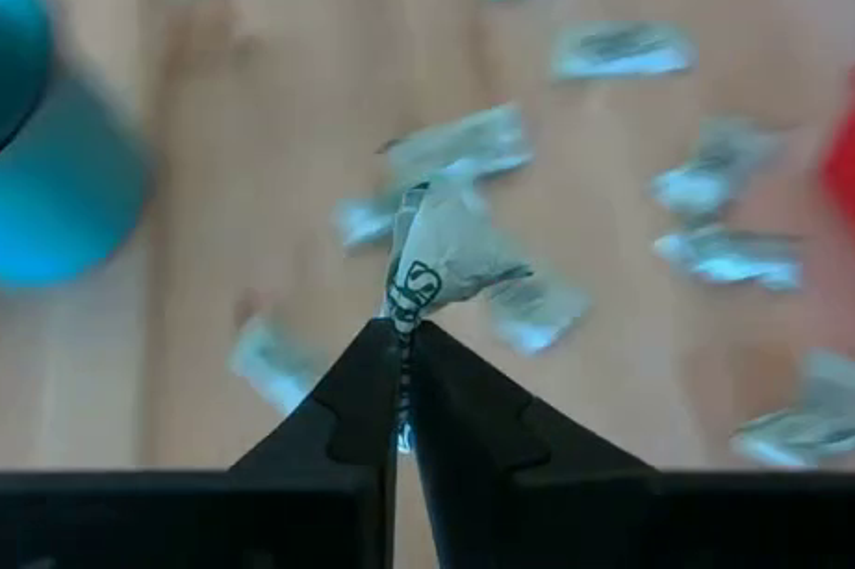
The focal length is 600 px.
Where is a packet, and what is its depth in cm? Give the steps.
Position in the image: (720, 254)
Edge pixels: (725, 283), (734, 230)
Size in pixels = √((734 − 725)² + (283 − 230)²) = 54 px
Real size ≈ 2.2 cm
Distance = focal length × real size ÷ size in pixels = 600 × 2.2 ÷ 54 = 24.4 cm
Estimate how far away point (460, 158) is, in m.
0.270
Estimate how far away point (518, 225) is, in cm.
26.0
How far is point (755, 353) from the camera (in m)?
0.226
